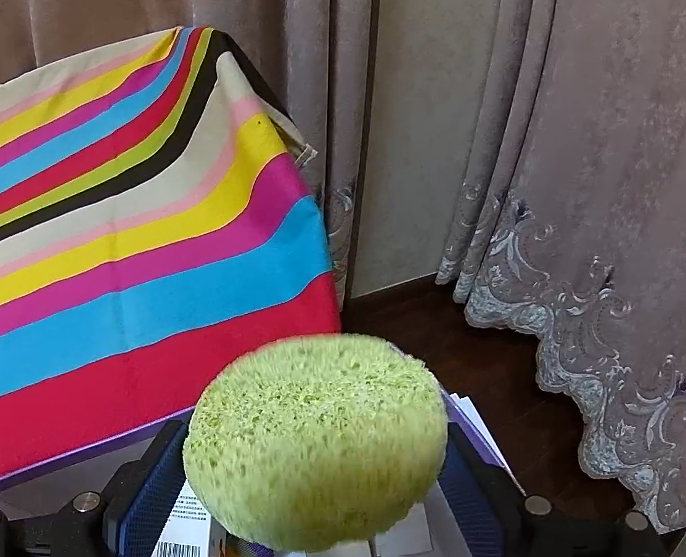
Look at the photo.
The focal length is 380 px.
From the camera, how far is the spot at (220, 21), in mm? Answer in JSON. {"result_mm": 443}
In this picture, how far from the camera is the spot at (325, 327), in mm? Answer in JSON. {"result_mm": 246}
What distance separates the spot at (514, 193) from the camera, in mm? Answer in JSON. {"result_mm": 753}
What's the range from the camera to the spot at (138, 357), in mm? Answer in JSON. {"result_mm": 218}
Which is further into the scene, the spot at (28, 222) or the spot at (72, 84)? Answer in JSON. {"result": "spot at (72, 84)"}
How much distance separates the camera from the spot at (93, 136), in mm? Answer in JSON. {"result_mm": 434}
